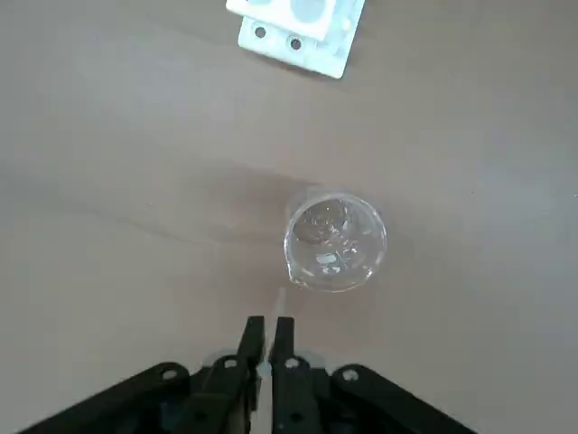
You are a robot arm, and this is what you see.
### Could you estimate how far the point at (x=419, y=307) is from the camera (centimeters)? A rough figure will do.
39 cm

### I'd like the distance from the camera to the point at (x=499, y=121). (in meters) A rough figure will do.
0.35 m

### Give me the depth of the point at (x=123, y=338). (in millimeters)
373 mm

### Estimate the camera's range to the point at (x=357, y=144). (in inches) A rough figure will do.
14 in

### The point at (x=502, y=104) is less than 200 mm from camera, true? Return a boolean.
false

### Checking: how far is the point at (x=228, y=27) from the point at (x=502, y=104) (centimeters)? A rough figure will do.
28 cm

